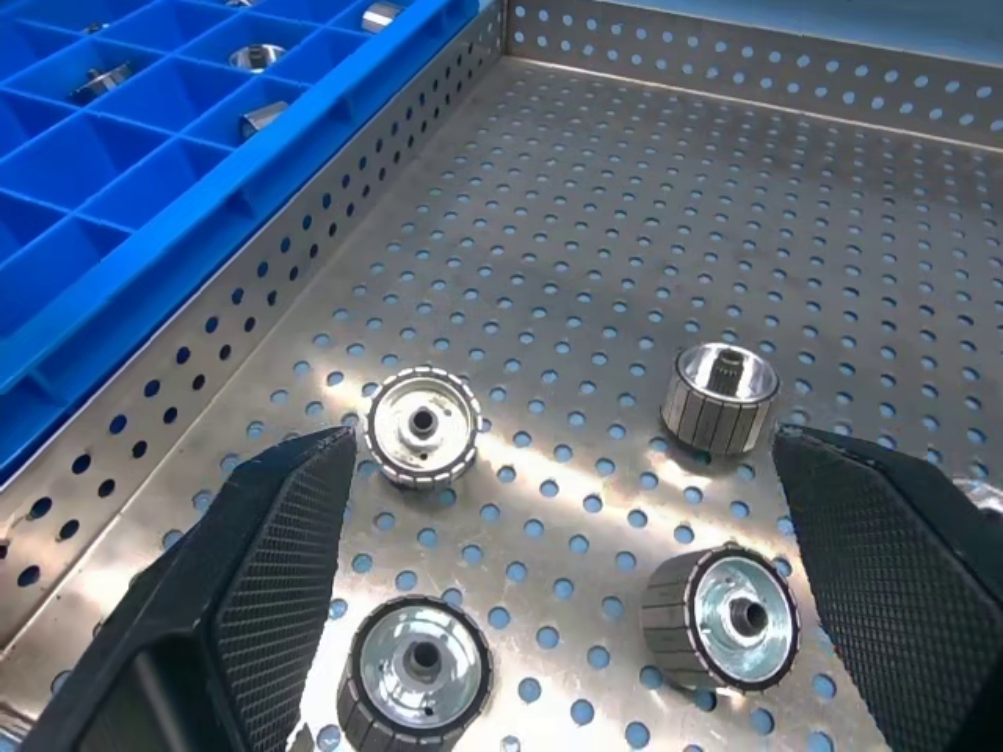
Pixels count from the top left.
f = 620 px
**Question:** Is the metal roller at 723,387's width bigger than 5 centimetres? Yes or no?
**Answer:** no

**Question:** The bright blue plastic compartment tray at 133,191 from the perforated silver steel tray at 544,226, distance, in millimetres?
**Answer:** Somewhere around 191 millimetres.

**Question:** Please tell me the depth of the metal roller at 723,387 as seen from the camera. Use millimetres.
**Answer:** The depth is 226 millimetres.

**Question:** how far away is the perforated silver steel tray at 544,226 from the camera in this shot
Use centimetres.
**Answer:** About 32.4 centimetres from the camera.

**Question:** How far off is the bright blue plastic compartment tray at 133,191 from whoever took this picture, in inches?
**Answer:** It's roughly 10.3 inches from the lens.

